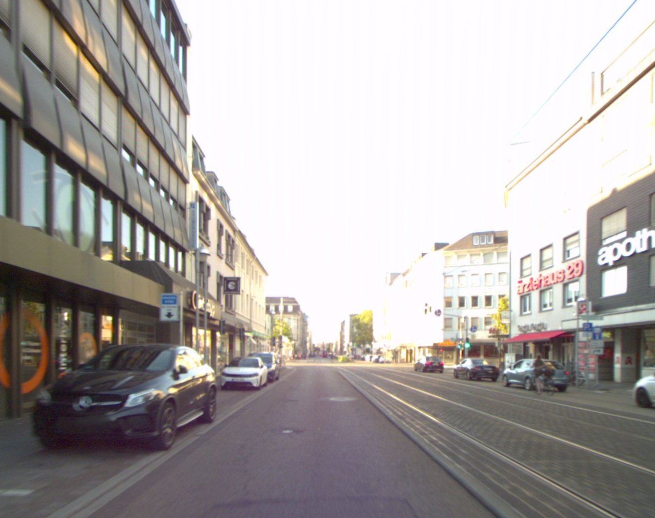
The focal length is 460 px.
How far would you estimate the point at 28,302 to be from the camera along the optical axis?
440 inches

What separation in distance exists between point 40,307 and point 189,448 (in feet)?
20.4

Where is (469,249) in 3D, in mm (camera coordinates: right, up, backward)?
(19945, 824, -66488)

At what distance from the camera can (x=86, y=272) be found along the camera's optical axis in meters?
10.2

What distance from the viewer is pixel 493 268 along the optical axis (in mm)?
65199

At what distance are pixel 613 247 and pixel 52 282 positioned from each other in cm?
2741

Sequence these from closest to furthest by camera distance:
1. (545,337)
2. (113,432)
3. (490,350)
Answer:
(113,432) → (545,337) → (490,350)

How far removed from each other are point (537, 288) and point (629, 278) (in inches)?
405

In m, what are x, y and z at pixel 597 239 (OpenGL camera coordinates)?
(15.88, 0.88, -28.02)

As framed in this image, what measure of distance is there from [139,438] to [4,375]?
5258mm

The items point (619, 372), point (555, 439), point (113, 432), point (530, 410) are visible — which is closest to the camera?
point (113, 432)

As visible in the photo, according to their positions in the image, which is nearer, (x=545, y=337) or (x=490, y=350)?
(x=545, y=337)

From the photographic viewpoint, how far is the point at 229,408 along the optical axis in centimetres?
1315

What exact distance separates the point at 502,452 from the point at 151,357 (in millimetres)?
6303

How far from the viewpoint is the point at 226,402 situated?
48.2 ft

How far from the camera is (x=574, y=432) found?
8.76 meters

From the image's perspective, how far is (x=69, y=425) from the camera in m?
5.94

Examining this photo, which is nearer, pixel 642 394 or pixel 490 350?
pixel 642 394

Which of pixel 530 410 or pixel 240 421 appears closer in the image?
pixel 240 421

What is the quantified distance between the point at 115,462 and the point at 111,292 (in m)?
5.62

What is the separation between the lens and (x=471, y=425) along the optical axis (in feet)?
31.0

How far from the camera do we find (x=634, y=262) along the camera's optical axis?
24.6 meters

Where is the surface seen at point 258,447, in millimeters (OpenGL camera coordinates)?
(-1248, -3343, -7614)
